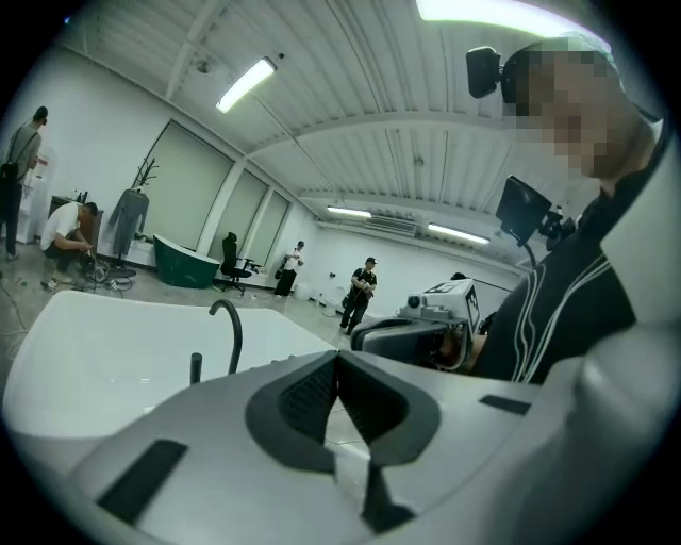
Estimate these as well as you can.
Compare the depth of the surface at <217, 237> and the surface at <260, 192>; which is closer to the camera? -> surface at <217, 237>
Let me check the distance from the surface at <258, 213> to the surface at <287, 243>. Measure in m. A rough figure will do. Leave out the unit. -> 1.2
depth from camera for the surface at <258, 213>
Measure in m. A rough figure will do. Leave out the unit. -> 3.4
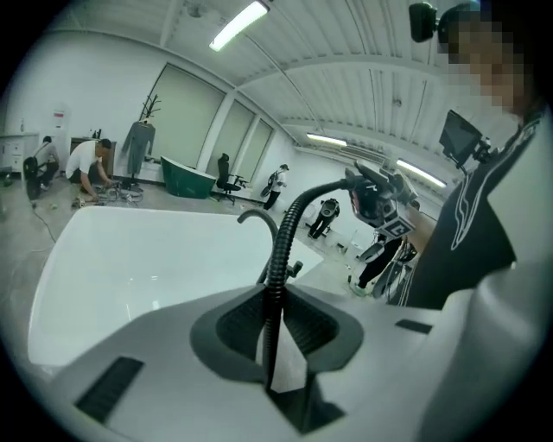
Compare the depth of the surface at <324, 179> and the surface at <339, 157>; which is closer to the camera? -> surface at <339, 157>
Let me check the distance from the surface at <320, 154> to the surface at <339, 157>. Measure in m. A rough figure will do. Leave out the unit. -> 0.7
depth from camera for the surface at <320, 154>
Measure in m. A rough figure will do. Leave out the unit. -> 3.8
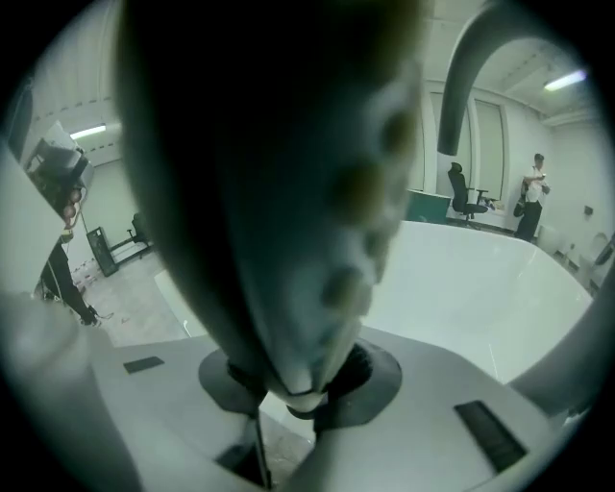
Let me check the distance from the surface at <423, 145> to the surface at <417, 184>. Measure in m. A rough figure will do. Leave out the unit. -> 0.7
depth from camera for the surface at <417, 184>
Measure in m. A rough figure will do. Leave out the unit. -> 2.2
